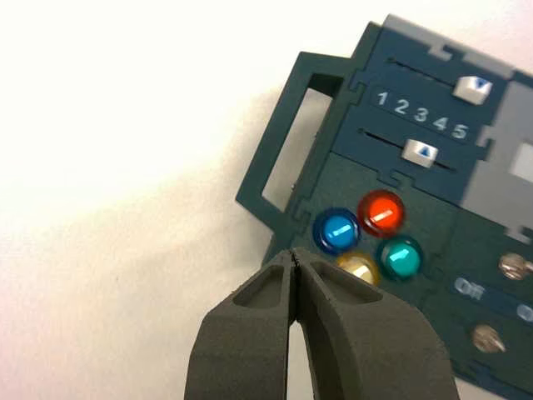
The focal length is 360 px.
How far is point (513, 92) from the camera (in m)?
0.26
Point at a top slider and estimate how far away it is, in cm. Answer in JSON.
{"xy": [471, 88], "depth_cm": 24.7}
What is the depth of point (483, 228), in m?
0.25
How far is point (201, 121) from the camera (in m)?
0.34
